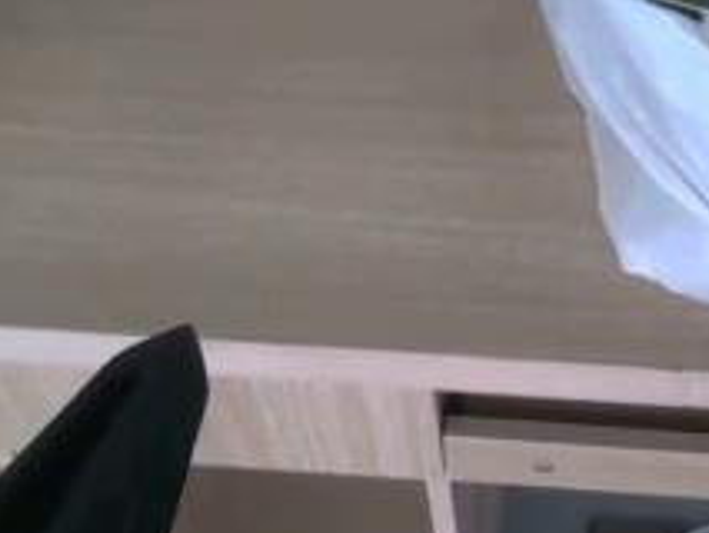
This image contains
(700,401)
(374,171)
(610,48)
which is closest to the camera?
(610,48)

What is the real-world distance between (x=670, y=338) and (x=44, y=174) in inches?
12.21

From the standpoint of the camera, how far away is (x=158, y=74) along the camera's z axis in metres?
0.614

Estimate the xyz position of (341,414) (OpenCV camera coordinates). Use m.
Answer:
(-0.006, 0.073, 0.548)

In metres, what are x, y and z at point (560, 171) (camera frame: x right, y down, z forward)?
(0.101, -0.046, 0.541)

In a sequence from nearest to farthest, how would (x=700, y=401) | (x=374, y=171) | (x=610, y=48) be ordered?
1. (x=610, y=48)
2. (x=700, y=401)
3. (x=374, y=171)

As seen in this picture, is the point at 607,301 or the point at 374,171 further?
the point at 374,171

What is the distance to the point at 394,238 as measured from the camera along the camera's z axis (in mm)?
522

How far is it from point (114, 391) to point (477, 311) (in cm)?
38.0

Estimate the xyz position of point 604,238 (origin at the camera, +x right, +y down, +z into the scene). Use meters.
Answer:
(0.116, -0.013, 0.510)

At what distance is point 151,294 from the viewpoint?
51.2 cm

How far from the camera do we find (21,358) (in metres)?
0.521

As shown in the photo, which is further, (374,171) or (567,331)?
(374,171)

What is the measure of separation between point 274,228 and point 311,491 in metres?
0.585

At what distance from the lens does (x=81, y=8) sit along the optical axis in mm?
657

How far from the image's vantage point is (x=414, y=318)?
488 mm

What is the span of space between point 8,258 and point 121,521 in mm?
450

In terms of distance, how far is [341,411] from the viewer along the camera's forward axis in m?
0.545

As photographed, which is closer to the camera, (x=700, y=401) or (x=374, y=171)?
(x=700, y=401)

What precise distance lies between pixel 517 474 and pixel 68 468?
48.7 cm

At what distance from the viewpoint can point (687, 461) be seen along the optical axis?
53.7 centimetres

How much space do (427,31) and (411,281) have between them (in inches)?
6.99

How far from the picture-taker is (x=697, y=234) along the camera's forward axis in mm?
429
